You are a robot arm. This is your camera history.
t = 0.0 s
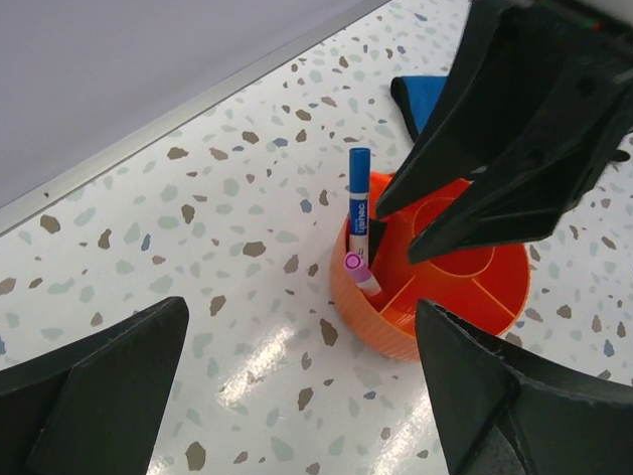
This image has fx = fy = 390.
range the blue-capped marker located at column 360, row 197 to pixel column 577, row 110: 15.0 cm
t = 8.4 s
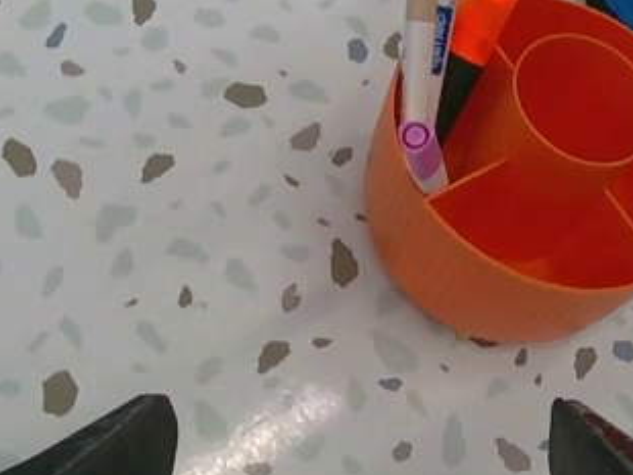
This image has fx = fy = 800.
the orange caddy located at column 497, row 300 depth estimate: 31.9 cm
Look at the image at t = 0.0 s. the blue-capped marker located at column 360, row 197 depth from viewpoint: 28.2 cm
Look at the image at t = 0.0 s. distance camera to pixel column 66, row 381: 7.7 cm
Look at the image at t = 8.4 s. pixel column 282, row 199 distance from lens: 40.0 cm
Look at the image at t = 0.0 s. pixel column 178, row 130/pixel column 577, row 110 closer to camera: Pixel column 577, row 110
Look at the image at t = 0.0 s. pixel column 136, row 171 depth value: 37.6 cm
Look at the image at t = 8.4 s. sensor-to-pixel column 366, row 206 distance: 38.0 cm
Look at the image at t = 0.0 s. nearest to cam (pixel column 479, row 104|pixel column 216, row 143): Pixel column 479, row 104
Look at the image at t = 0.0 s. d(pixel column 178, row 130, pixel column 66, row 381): 36.9 cm
